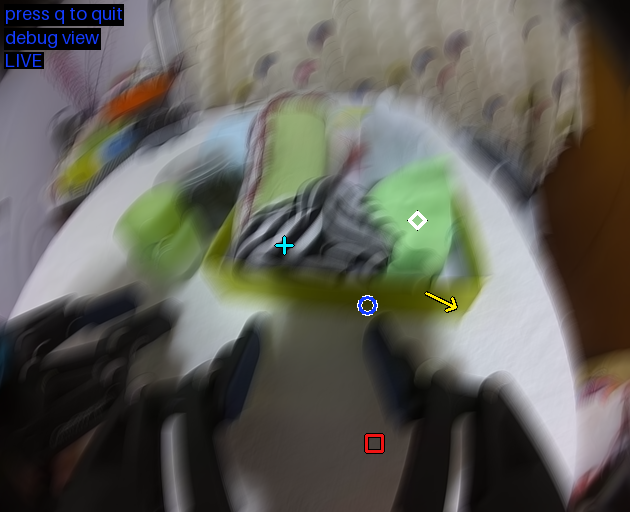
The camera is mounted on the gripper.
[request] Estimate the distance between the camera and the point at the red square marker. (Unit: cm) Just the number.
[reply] 8.7
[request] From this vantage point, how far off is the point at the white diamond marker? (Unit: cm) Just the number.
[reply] 13.1
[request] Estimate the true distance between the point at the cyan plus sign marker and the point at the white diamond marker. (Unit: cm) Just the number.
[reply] 7.8
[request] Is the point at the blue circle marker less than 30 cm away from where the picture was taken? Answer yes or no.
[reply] Yes.
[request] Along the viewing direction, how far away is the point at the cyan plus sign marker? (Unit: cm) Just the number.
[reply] 11.5
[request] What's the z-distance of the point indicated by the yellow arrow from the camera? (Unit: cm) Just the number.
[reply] 11.4
